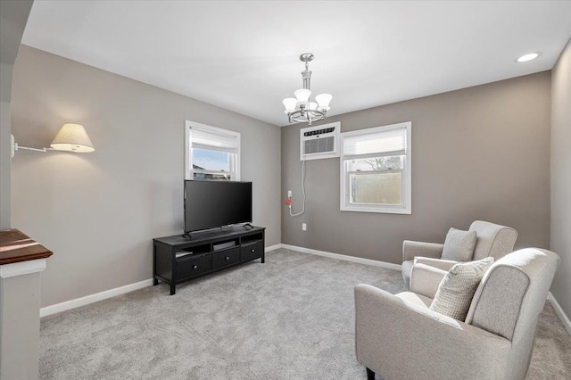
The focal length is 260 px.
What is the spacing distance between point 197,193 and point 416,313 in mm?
2850

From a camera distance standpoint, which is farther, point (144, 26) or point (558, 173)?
point (558, 173)

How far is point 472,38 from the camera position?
2287mm

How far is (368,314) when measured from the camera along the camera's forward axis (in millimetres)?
1496

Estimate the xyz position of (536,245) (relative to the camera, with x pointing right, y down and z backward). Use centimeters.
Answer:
(287, 64, -295)

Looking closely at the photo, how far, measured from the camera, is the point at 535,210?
2951mm

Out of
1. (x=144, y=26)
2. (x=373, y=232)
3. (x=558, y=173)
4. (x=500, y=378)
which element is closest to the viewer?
(x=500, y=378)

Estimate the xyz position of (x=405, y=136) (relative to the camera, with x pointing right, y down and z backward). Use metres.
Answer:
(1.79, -0.79, -3.84)

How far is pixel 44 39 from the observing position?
2.29 m

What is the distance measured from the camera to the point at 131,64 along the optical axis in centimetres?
276

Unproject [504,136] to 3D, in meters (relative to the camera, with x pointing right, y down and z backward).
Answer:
(2.65, -0.65, -3.11)

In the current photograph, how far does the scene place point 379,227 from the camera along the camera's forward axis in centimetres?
405

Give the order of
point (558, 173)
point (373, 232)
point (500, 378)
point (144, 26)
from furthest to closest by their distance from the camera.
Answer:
point (373, 232) → point (558, 173) → point (144, 26) → point (500, 378)

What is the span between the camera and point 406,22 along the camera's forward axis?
2082 millimetres

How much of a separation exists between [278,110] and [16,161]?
10.5ft

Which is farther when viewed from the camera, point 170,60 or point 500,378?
point 170,60

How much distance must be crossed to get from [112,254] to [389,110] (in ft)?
13.8

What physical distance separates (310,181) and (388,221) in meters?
1.57

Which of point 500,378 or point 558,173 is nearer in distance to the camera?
point 500,378

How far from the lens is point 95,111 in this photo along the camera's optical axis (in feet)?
9.20

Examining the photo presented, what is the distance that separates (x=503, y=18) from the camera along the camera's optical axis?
2.02m

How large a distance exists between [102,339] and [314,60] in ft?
10.3

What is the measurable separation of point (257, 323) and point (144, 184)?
216cm
